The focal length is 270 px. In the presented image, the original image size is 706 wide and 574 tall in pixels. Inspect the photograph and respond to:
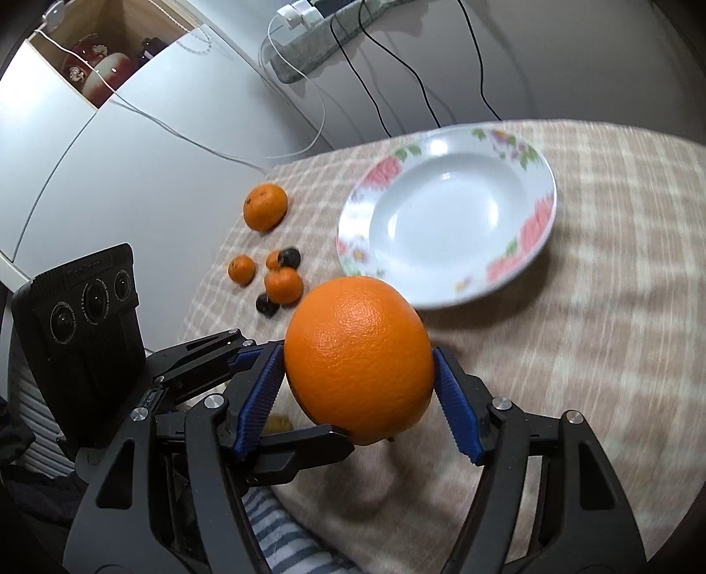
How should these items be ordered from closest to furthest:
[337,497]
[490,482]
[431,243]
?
[490,482], [337,497], [431,243]

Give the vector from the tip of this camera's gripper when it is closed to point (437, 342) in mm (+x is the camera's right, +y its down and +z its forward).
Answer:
(53, 6, 42)

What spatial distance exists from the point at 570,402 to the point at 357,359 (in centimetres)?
12.5

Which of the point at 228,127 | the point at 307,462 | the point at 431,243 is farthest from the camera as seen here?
the point at 228,127

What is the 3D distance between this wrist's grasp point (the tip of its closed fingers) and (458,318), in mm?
80

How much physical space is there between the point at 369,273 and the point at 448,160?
0.132m

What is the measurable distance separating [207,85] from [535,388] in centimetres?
66.9

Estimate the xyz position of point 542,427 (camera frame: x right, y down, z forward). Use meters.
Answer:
(0.059, 0.047, 0.061)

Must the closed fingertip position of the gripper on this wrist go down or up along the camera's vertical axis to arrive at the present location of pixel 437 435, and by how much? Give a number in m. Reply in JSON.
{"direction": "down", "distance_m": 0.057}

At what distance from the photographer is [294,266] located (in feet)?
0.982

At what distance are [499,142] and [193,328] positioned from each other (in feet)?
1.601

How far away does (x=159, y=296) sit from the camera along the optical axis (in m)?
0.409

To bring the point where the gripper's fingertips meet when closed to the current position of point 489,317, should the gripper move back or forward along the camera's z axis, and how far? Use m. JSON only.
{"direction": "forward", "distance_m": 0.029}

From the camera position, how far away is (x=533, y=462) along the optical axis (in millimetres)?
97

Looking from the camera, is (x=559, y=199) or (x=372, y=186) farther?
(x=372, y=186)

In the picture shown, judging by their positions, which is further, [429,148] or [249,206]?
[249,206]

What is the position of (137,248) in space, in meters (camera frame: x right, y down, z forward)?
(-0.386, -0.054, 0.366)

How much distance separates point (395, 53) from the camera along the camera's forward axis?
34.3cm

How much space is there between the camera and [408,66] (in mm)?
359

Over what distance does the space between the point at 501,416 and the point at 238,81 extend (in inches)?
26.46

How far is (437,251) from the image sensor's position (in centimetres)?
19.9

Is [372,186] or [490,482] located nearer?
[490,482]

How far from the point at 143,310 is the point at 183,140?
0.328 meters

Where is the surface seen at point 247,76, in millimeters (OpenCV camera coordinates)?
(-241, -453, 449)

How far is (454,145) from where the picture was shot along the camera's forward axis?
0.716 feet

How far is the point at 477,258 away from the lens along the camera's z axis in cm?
17.5

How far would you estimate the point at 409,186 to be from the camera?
0.242 meters
